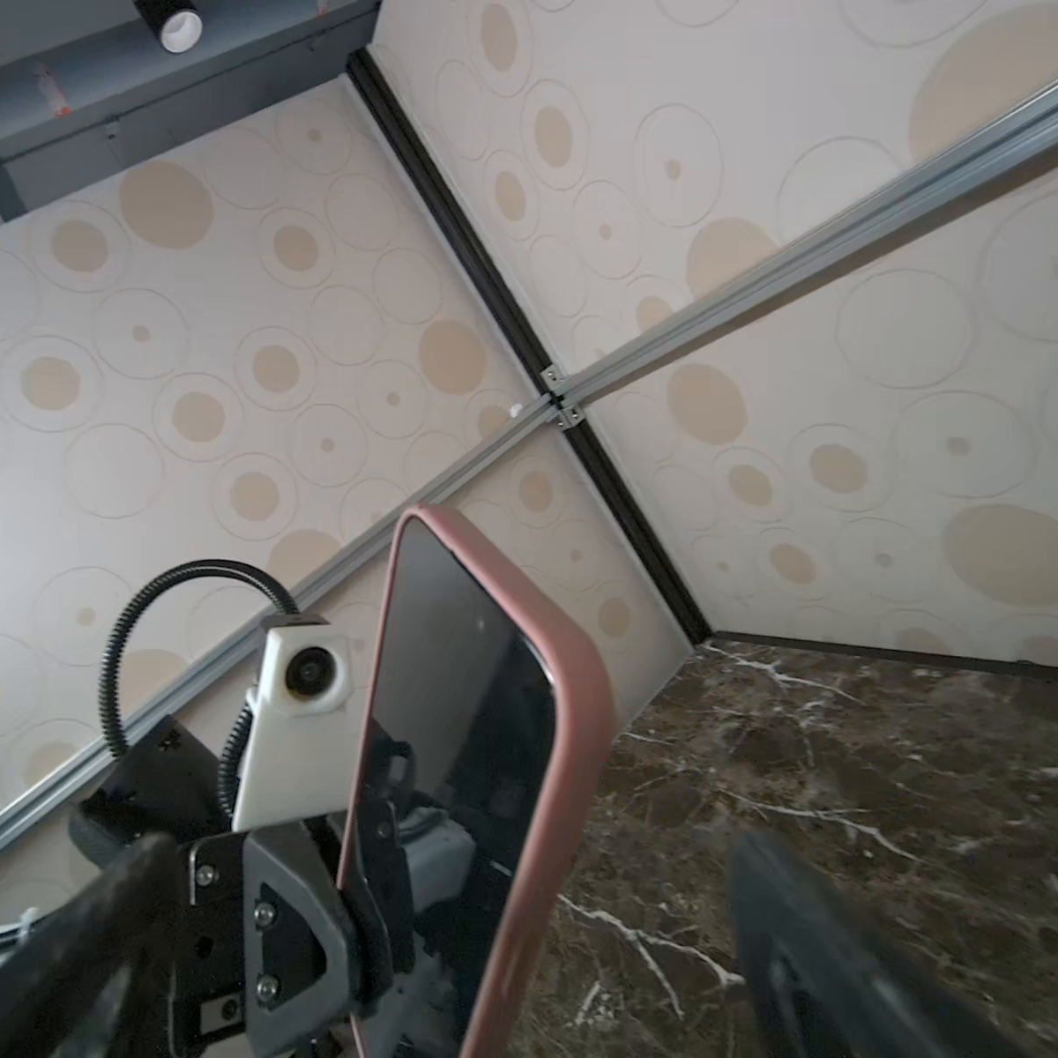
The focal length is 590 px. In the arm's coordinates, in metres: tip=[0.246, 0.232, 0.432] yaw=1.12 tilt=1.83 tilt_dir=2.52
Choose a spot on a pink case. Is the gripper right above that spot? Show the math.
Pink case: at (559, 637)
Going straight down, the gripper lands: below the image
Offset right in the image ≈ 0.033 m
Offset up in the image ≈ 0.005 m
Image right, in the arm's axes = (cos(yaw), sin(yaw)) = (cos(1.12), sin(1.12)) = (0.436, 0.900)
Image up, in the arm's axes = (-sin(yaw), cos(yaw)) = (-0.900, 0.436)
Move = offset right * image right + offset up * image up = 0.033 * (0.436, 0.900) + 0.005 * (-0.900, 0.436) = (0.010, 0.032) m
Target = tip + move = (0.246, 0.232) + (0.010, 0.032) = (0.256, 0.264) m
Length of the move = sqrt(0.010^2 + 0.032^2) = 0.034 m
Lined up (within 0.02 m)? 0.034 >= 0.02, so no
